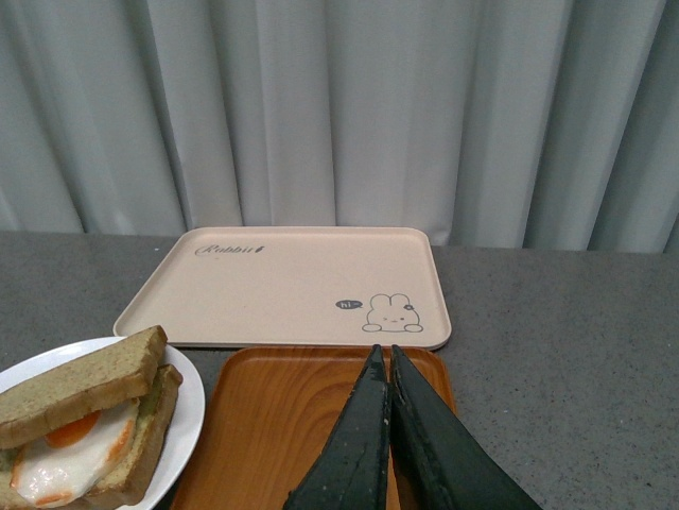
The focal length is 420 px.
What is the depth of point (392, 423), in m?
0.083
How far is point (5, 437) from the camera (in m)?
0.286
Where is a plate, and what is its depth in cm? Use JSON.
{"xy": [185, 427], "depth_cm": 33.7}
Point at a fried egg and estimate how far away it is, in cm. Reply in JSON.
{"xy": [57, 466], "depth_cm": 28.8}
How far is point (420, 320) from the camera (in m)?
0.489
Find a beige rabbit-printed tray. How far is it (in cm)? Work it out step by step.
Location: (231, 286)
Endpoints: (144, 285), (440, 288)
Size in the image = √((440 − 144)² + (288 − 285)²) = 296 px
True size ≈ 37.7 cm
Distance = focal length × true size / size in the image = 420 × 37.7 / 296 = 53.5 cm
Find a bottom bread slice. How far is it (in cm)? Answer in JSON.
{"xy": [123, 486], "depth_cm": 27.8}
